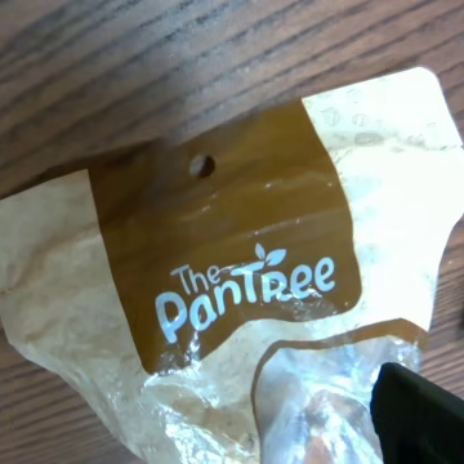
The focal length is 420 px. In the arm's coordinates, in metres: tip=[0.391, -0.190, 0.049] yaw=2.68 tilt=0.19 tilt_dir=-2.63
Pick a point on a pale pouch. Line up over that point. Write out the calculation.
Pale pouch: pixel (209, 271)
Going straight down, the gripper lands at: (167, 326)
Error right in the image: about 0.012 m
Error up in the image: about 0.016 m
Image right, in the arm's axes = (cos(yaw), sin(yaw)) = (cos(2.68), sin(2.68)) = (-0.895, 0.445)
Image up, in the arm's axes = (-sin(yaw), cos(yaw)) = (-0.445, -0.895)
Move = error right * image right + error up * image up = 0.012 * (-0.895, 0.445) + 0.016 * (-0.445, -0.895) = (-0.018, -0.009) m
New position = tip + move = (0.391, -0.190) + (-0.018, -0.009) = (0.373, -0.199) m
Distance to move = sqrt((-0.018)^2 + (-0.009)^2) = 0.02012 m
Lined up before the move (within 0.02 m)? 0.02012 >= 0.02, so no
